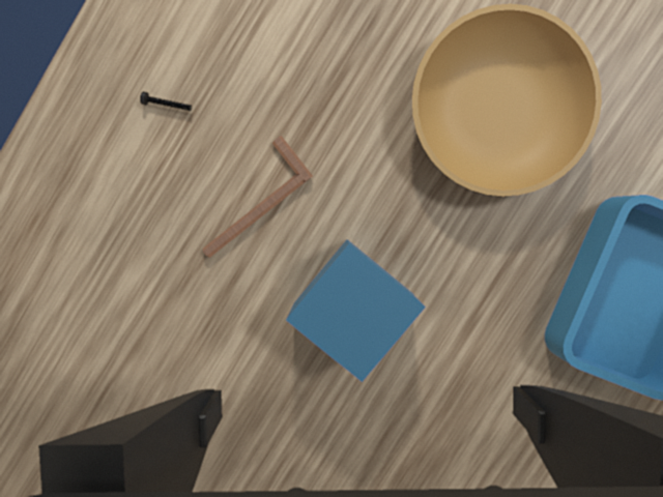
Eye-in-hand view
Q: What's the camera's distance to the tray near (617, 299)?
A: about 29.5 cm
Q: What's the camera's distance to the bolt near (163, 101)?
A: about 28.7 cm
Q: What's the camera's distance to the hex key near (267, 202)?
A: about 29.0 cm
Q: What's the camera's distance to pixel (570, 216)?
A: about 29.5 cm
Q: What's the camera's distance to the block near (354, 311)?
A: about 25.0 cm
